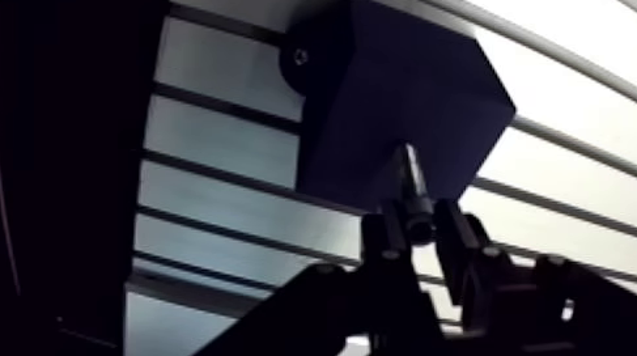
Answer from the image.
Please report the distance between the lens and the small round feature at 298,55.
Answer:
About 247mm
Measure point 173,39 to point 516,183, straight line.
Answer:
About 230mm
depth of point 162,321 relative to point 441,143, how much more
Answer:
About 189mm
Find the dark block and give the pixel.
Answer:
399,96
